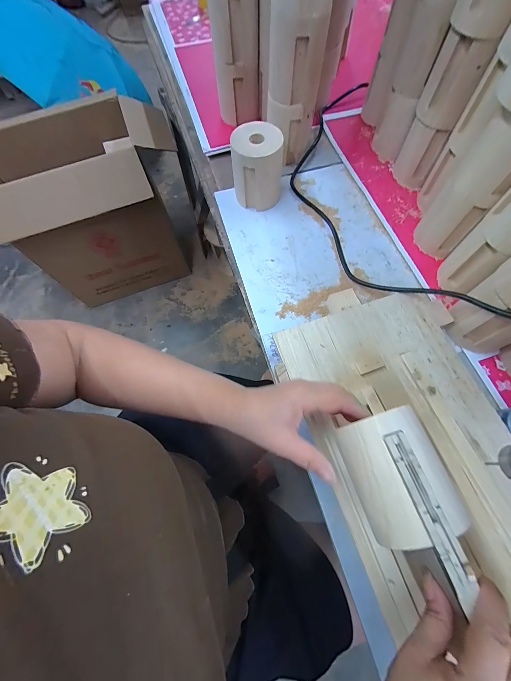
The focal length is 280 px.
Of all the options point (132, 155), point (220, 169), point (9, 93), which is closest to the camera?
point (220, 169)

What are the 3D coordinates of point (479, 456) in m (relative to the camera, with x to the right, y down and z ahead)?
(0.245, 0.127, 0.310)

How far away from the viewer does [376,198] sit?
51.0 centimetres

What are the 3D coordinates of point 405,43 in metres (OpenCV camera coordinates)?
(0.228, -0.451, 0.430)

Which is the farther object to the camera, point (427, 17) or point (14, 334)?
point (427, 17)

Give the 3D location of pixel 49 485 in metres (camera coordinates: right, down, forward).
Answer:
(-0.109, 0.076, 0.149)

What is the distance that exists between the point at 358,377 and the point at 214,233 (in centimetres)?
93.2

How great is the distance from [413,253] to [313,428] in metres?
0.337

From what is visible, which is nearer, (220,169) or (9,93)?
(220,169)

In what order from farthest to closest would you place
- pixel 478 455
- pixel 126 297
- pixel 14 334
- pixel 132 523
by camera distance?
pixel 126 297
pixel 478 455
pixel 14 334
pixel 132 523

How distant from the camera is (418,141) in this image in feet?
1.528

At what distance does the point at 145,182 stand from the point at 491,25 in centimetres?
73.0

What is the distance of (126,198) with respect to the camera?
0.791 meters

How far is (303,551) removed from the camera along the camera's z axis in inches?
16.34

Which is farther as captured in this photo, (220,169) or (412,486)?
(220,169)

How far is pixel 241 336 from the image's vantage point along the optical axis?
3.763 feet

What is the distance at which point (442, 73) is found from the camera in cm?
39.1

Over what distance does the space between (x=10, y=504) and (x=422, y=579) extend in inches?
11.53

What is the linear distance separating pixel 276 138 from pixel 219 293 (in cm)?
86.8

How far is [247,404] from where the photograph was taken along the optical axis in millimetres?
266

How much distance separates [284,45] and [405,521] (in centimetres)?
60.4

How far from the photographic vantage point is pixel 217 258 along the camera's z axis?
1297mm

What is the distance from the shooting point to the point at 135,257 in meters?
1.077
